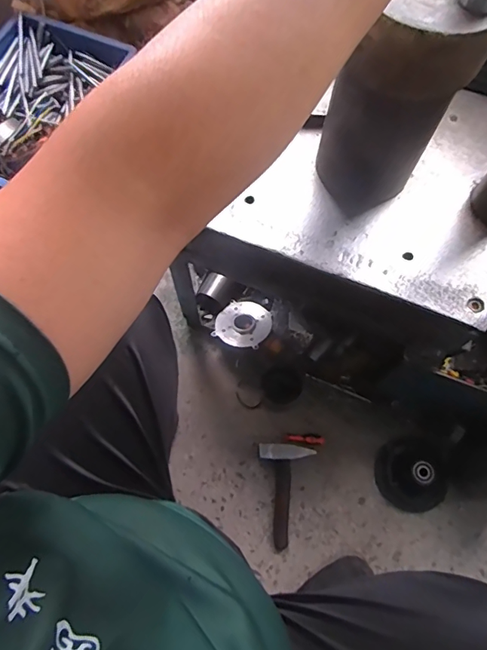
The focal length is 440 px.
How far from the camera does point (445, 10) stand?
1.255ft

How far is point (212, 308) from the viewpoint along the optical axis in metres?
1.008

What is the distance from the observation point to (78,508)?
35.2 centimetres

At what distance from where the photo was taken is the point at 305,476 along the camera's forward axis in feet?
3.008

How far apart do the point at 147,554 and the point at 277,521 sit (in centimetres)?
58.0

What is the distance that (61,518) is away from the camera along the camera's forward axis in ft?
1.038

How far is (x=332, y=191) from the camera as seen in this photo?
616 millimetres

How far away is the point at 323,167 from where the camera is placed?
2.010 feet

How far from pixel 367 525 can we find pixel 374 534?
20 mm

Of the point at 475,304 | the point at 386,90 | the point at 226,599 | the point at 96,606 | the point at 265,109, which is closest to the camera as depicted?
the point at 265,109

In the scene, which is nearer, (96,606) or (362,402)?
(96,606)

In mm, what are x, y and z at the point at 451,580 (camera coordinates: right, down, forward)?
(218, 267, 465)

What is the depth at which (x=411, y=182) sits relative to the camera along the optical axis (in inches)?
24.72

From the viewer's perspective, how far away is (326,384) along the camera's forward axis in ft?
3.173

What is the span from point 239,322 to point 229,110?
2.489 feet

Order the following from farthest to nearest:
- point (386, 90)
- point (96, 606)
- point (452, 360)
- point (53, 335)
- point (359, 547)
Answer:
point (359, 547) → point (452, 360) → point (386, 90) → point (96, 606) → point (53, 335)

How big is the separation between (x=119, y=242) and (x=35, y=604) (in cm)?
19.2

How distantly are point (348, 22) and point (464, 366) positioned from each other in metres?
0.607

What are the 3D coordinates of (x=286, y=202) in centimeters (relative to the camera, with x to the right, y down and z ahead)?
(6.0, -17.1, 62.1)

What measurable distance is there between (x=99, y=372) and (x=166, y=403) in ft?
0.406

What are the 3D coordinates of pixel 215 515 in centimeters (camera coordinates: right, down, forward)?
(-5.5, 38.3, 89.3)

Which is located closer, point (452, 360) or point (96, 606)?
point (96, 606)

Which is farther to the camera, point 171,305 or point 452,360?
point 171,305
